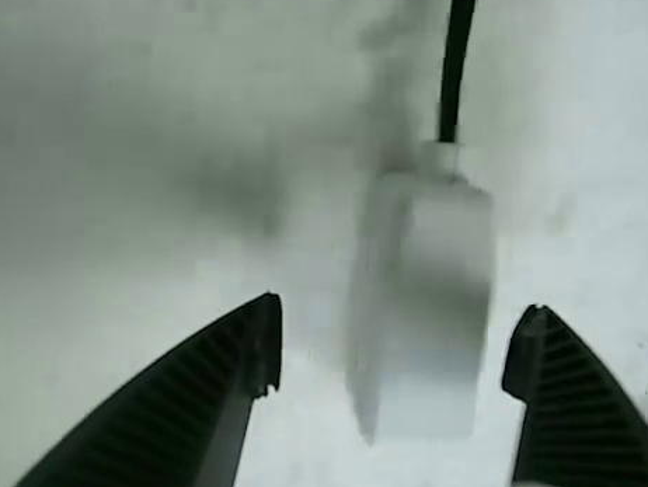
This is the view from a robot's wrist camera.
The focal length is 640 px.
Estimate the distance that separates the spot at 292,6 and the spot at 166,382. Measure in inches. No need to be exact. About 3 inches.
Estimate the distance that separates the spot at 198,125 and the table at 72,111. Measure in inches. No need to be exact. About 1 inch.
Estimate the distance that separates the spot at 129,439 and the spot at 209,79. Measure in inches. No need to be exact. About 3 inches.
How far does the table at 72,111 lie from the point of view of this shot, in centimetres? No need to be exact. About 13 centimetres.
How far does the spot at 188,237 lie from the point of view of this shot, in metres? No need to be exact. About 0.14 metres.
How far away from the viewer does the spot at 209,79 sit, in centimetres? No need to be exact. About 13 centimetres.
